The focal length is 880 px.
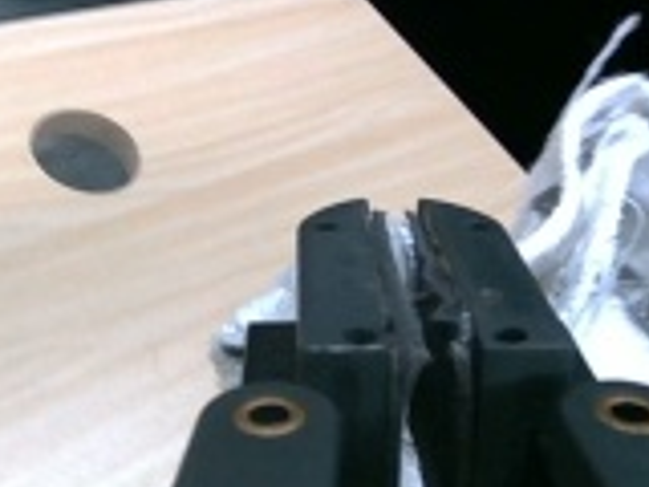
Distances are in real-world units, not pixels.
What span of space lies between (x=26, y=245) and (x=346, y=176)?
0.176 m

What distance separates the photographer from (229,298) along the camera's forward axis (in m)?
0.387

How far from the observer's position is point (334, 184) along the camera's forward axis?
1.508 ft

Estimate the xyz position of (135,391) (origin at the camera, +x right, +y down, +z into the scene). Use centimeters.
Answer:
(-7.2, 5.7, 34.0)

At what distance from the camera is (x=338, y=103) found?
502 millimetres

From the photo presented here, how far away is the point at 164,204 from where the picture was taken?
15.83 inches

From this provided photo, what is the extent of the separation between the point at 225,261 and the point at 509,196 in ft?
0.654

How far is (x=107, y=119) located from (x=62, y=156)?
0.034 m

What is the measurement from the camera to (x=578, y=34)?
1.071 m

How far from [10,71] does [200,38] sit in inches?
4.48

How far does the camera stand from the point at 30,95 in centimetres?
40.7

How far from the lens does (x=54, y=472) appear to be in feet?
1.015

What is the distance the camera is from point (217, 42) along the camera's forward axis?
1.600ft

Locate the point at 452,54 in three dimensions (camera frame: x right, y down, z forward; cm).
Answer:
(17.7, -26.2, 121.2)

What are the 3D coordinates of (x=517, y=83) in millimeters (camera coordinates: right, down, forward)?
(253, -211, 1148)

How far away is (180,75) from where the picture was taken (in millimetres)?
460

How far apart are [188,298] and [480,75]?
89.0 cm

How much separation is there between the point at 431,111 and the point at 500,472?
1.562 feet
